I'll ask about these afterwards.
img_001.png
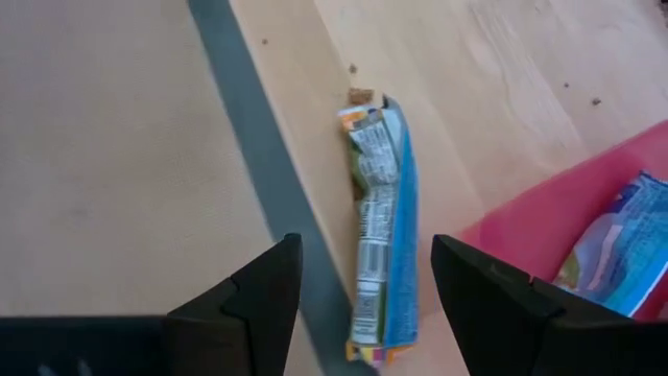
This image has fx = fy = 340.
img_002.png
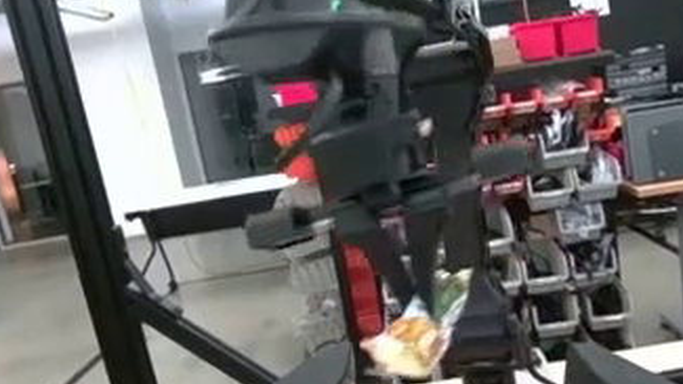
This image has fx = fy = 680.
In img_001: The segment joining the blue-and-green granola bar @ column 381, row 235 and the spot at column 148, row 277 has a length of 11 cm.
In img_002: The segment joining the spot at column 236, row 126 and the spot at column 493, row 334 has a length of 462 cm.
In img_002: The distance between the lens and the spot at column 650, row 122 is 216 cm.
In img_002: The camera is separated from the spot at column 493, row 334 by 65 cm.
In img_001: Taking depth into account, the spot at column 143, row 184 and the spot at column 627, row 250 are 25 cm apart.
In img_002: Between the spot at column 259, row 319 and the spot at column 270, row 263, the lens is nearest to the spot at column 259, row 319.
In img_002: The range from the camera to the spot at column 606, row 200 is 217 cm.
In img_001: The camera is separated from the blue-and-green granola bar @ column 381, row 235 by 16 cm.
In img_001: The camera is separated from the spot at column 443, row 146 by 21 cm.
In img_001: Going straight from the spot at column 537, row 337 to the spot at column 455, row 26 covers 24 cm.
